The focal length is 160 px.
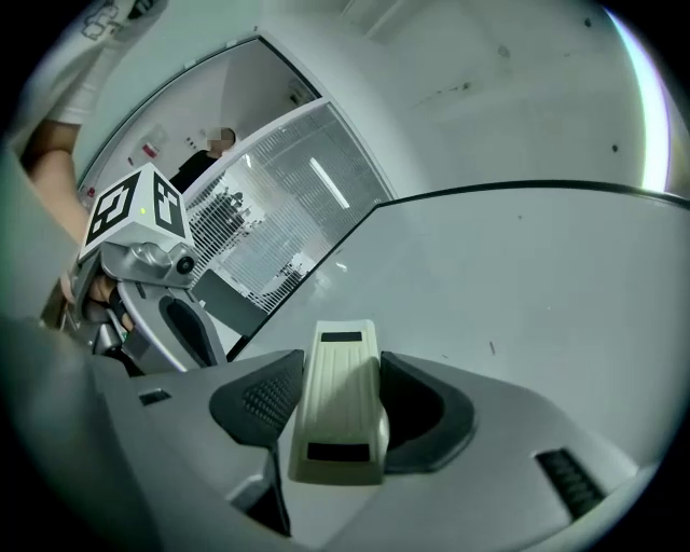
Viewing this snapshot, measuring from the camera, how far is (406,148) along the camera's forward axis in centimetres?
130.5

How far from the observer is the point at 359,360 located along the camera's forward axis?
98mm

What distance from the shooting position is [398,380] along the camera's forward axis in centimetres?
7.1

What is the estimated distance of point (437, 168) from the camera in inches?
60.36

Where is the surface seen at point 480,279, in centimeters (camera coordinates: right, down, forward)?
(13.5, 0.5, 13.6)

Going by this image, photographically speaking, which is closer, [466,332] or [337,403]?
[337,403]

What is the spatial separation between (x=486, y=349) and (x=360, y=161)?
140.2 centimetres

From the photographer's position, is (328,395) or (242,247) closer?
(328,395)

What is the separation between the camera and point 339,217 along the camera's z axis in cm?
117.6

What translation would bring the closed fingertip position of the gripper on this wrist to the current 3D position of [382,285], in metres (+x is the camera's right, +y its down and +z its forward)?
(0.060, -0.038, 0.124)

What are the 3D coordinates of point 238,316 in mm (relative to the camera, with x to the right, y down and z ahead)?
(-742, 292, 1000)

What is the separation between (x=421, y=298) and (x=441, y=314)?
0.033 metres

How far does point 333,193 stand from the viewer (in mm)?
1111

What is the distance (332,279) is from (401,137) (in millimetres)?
1705

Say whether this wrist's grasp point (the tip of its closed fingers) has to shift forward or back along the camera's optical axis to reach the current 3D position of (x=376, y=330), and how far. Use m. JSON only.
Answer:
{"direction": "forward", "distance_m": 0.072}

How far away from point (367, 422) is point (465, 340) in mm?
99

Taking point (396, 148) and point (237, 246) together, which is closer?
point (237, 246)

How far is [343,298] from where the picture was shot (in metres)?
0.268

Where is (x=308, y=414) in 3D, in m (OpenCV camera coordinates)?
(-0.021, 0.080, 0.075)

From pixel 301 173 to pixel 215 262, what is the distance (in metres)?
0.811

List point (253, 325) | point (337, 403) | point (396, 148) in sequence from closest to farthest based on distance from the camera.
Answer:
point (337, 403)
point (253, 325)
point (396, 148)

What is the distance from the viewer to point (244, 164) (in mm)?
797

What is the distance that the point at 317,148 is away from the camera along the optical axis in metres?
0.964

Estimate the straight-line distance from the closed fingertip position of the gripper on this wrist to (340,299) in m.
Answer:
0.167

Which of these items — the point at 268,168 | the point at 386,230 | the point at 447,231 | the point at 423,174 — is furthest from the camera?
the point at 423,174

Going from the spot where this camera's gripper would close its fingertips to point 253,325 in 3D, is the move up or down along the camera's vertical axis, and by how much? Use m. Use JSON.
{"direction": "down", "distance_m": 0.315}

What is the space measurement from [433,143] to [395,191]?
0.937 metres
